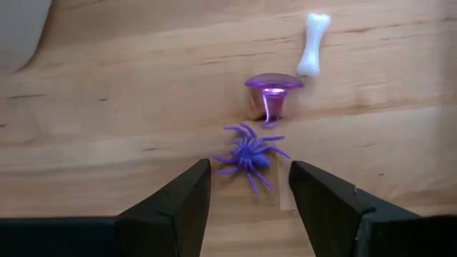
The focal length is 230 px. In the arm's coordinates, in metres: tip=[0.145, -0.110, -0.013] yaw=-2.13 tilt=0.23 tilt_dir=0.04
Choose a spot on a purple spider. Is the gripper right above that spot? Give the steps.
Purple spider: at (248, 155)
Spot straight below the gripper: (255, 167)
Offset right in the image ~ -0.003 m
Offset up in the image ~ 0.006 m
Image right, in the arm's axes = (cos(yaw), sin(yaw)) = (cos(-2.13), sin(-2.13)) = (-0.531, -0.848)
Image up, in the arm's axes = (-sin(yaw), cos(yaw)) = (0.848, -0.531)
Move = offset right * image right + offset up * image up = -0.003 * (-0.531, -0.848) + 0.006 * (0.848, -0.531) = (0.007, -0.001) m
New position = tip + move = (0.145, -0.110) + (0.007, -0.001) = (0.152, -0.111) m
Distance to move = sqrt(0.007**2 + (-0.001)**2) = 0.007 m
Lined up (within 0.02 m)? 0.007 < 0.02, so yes
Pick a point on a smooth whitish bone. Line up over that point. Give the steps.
Smooth whitish bone: at (313, 43)
Spot straight below the gripper: (255, 167)
Offset right in the image ~ 0.023 m
Offset up in the image ~ 0.055 m
Image right, in the arm's axes = (cos(yaw), sin(yaw)) = (cos(-2.13), sin(-2.13)) = (-0.531, -0.848)
Image up, in the arm's axes = (-sin(yaw), cos(yaw)) = (0.848, -0.531)
Move = offset right * image right + offset up * image up = 0.023 * (-0.531, -0.848) + 0.055 * (0.848, -0.531) = (0.034, -0.049) m
New position = tip + move = (0.145, -0.110) + (0.034, -0.049) = (0.179, -0.159) m
Distance to move = sqrt(0.034**2 + (-0.049)**2) = 0.060 m
Lined up before the move (within 0.02 m)? 0.060 >= 0.02, so no
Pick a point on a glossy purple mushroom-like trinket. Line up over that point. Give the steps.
Glossy purple mushroom-like trinket: at (271, 91)
Spot straight below the gripper: (255, 167)
Offset right in the image ~ 0.007 m
Offset up in the image ~ 0.036 m
Image right, in the arm's axes = (cos(yaw), sin(yaw)) = (cos(-2.13), sin(-2.13)) = (-0.531, -0.848)
Image up, in the arm's axes = (-sin(yaw), cos(yaw)) = (0.848, -0.531)
Move = offset right * image right + offset up * image up = 0.007 * (-0.531, -0.848) + 0.036 * (0.848, -0.531) = (0.027, -0.025) m
New position = tip + move = (0.145, -0.110) + (0.027, -0.025) = (0.172, -0.135) m
Distance to move = sqrt(0.027**2 + (-0.025)**2) = 0.037 m
Lined up before the move (within 0.02 m)? 0.037 >= 0.02, so no
